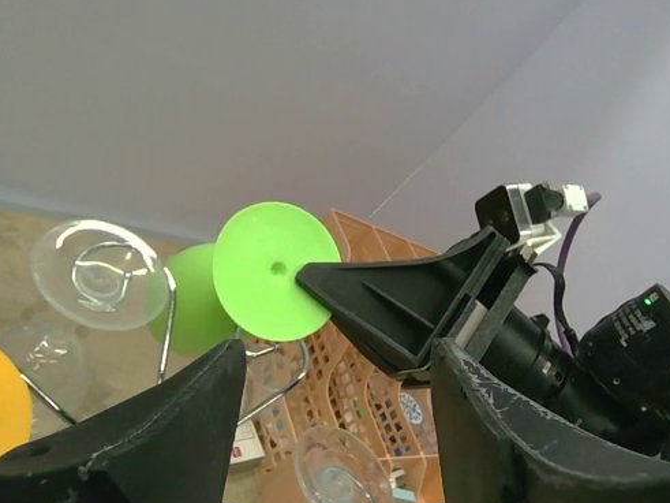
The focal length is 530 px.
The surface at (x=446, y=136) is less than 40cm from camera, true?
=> nope
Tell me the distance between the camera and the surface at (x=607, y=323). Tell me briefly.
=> Somewhere near 29.8cm.
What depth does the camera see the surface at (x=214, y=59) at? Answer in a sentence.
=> I'd say 70.0cm.
